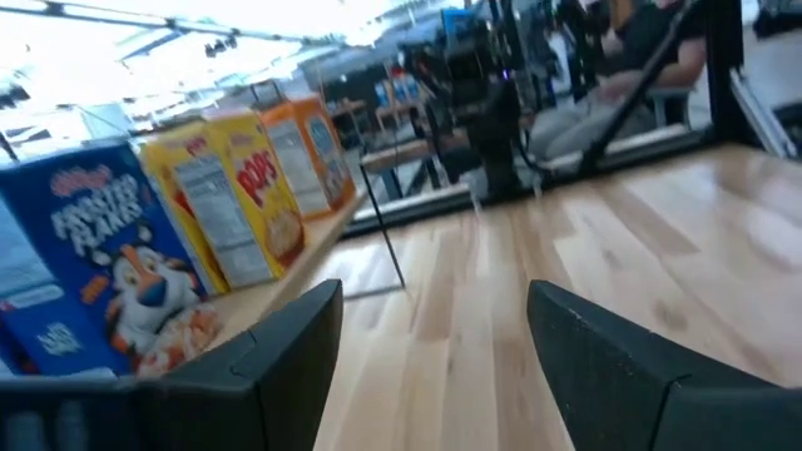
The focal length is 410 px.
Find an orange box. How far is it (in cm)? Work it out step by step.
Location: (298, 127)
Edge pixels: (288, 102), (334, 210)
Size in the image = sqrt((334 - 288)^2 + (210 - 102)^2) = 117 px
True size: about 11.7 cm
Depth = focal length * true size / size in the image = 410 * 11.7 / 117 = 41.0 cm
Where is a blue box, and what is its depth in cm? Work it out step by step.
Location: (82, 199)
Edge pixels: (42, 158), (145, 353)
Size in the image = sqrt((145 - 42)^2 + (353 - 158)^2) = 221 px
True size: about 9.6 cm
Depth = focal length * true size / size in the image = 410 * 9.6 / 221 = 17.8 cm
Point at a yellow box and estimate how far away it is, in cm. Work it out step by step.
Location: (218, 157)
Edge pixels: (197, 120), (268, 279)
Size in the image = sqrt((268 - 197)^2 + (279 - 120)^2) = 174 px
True size: about 11.8 cm
Depth = focal length * true size / size in the image = 410 * 11.8 / 174 = 27.8 cm
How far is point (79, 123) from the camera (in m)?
3.81
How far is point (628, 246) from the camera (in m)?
0.47
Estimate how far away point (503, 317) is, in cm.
42.1
